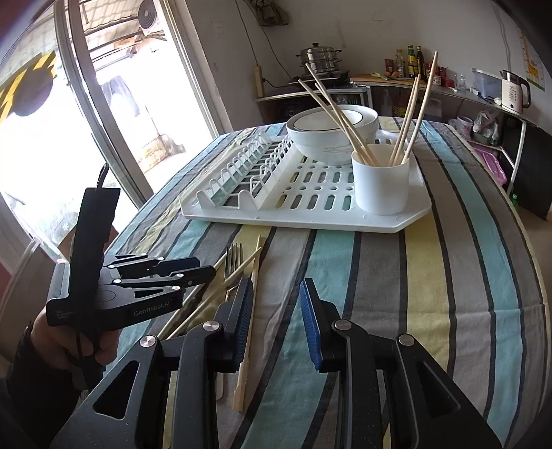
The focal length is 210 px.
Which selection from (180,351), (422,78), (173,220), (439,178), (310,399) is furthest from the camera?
(422,78)

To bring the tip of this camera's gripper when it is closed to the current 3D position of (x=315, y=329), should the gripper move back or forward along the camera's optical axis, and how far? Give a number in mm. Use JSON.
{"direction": "back", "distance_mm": 49}

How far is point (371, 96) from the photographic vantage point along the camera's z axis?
91.0 centimetres

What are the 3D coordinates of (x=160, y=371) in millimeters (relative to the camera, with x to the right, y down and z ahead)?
(-42, 51, 57)

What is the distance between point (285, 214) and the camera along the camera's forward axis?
0.873 feet

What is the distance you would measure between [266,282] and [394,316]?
0.427 ft

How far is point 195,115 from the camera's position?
1193 millimetres

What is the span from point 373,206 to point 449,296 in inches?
5.02

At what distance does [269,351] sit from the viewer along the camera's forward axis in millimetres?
160

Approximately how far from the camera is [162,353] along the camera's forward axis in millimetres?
63

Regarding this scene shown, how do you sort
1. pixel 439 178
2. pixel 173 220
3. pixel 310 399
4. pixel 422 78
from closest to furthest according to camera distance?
pixel 310 399
pixel 439 178
pixel 173 220
pixel 422 78

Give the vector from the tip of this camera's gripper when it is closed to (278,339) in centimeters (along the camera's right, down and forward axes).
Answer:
(0.2, 5.6, 3.8)

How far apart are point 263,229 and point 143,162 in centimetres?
314.8

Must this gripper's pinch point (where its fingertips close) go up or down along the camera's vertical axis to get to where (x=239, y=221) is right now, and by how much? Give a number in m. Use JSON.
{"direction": "up", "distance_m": 0.050}

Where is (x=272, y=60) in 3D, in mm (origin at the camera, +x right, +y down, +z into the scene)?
(-18, -1283, 1210)

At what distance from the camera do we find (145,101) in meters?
1.83

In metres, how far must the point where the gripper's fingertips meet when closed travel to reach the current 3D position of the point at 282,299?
0.07

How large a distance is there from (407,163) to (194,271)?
24.5cm

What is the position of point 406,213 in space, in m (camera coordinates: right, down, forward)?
(0.147, -0.020, 0.202)

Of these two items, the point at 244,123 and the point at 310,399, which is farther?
the point at 244,123

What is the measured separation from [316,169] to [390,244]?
7.21 inches

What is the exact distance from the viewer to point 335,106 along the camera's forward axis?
210 millimetres

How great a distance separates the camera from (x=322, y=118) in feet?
1.13

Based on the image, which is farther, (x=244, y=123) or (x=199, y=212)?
(x=244, y=123)

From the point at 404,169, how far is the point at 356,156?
0.06 meters

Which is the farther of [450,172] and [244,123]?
[244,123]

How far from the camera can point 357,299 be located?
17.3 cm
